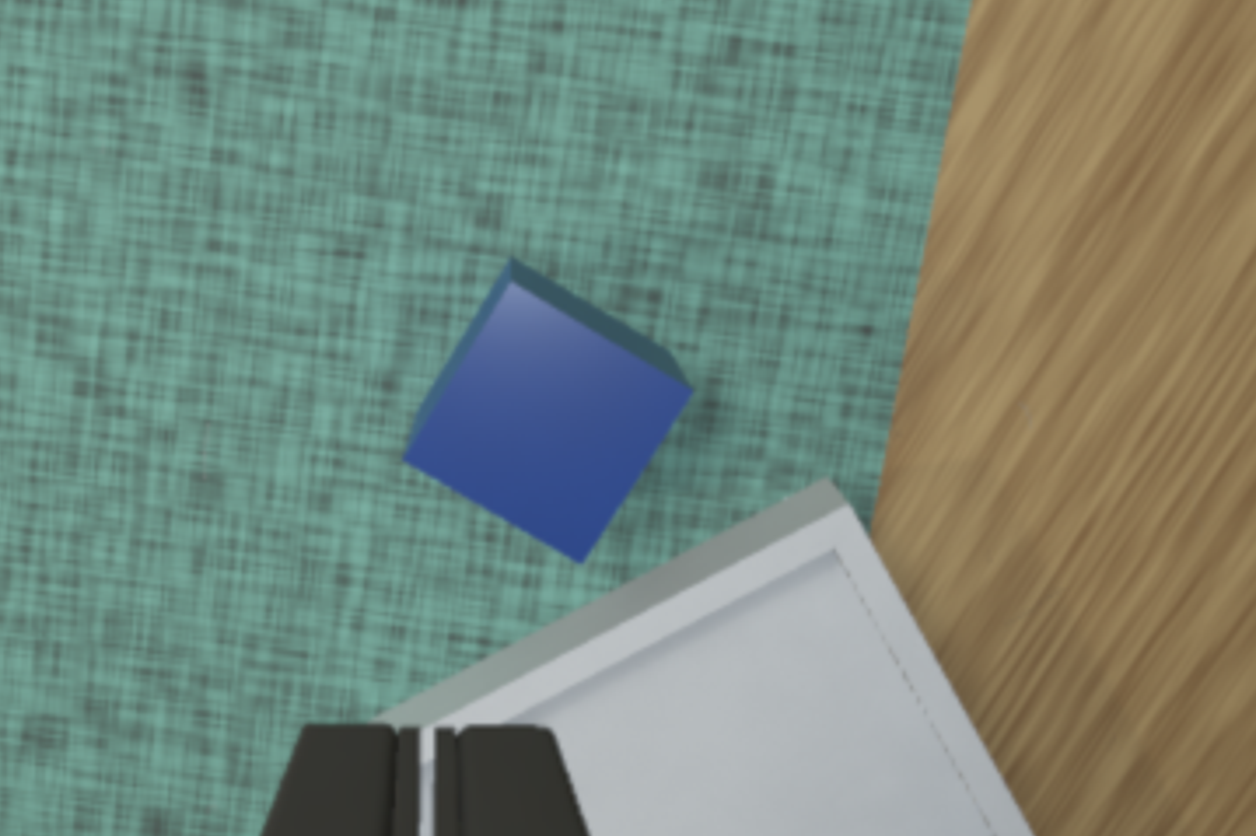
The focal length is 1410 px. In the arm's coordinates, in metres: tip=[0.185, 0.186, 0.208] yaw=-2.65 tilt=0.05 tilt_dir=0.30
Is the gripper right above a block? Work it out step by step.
Block: pixel (547, 411)
Where the gripper would land: (475, 387)
Error right in the image ≈ 0.013 m
Error up in the image ≈ -0.003 m
Image right, in the arm's axes = (cos(yaw), sin(yaw)) = (cos(-2.65), sin(-2.65)) = (-0.882, -0.472)
Image up, in the arm's axes = (-sin(yaw), cos(yaw)) = (0.472, -0.882)
Move = error right * image right + error up * image up = 0.013 * (-0.882, -0.472) + (-0.003) * (0.472, -0.882) = (-0.013, -0.003) m
Target = tip + move = (0.185, 0.186) + (-0.013, -0.003) = (0.172, 0.183) m
Length of the move = sqrt((-0.013)^2 + (-0.003)^2) = 0.013 m
Lined up (within 0.02 m)? 0.013 < 0.02, so yes
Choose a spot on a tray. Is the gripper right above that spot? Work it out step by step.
Tray: pixel (760, 771)
Where the gripper would land: (475, 387)
Error right in the image ≈ 0.059 m
Error up in the image ≈ -0.085 m
Image right, in the arm's axes = (cos(yaw), sin(yaw)) = (cos(-2.65), sin(-2.65)) = (-0.882, -0.472)
Image up, in the arm's axes = (-sin(yaw), cos(yaw)) = (0.472, -0.882)
Move = error right * image right + error up * image up = 0.059 * (-0.882, -0.472) + (-0.085) * (0.472, -0.882) = (-0.092, 0.047) m
Target = tip + move = (0.185, 0.186) + (-0.092, 0.047) = (0.093, 0.233) m
Length of the move = sqrt((-0.092)^2 + 0.047^2) = 0.103 m
Lined up (within 0.02 m)? 0.103 >= 0.02, so no
